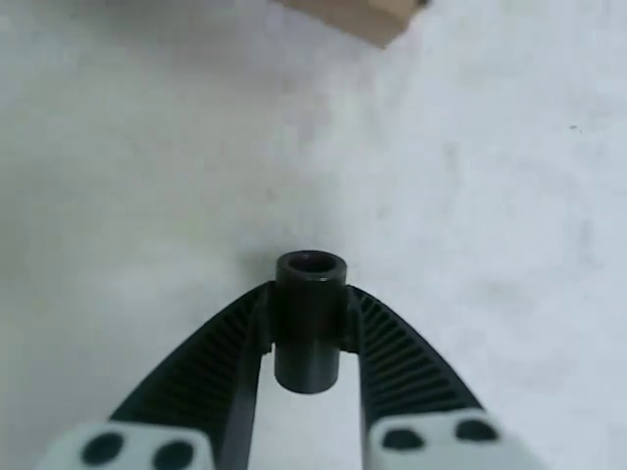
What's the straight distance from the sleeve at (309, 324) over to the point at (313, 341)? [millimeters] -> 5 mm
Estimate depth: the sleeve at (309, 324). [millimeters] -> 118 mm
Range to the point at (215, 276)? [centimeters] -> 13.7 cm
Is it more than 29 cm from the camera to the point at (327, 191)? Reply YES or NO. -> NO
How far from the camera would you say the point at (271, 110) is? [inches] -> 4.8 in
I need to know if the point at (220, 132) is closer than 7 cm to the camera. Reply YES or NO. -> NO
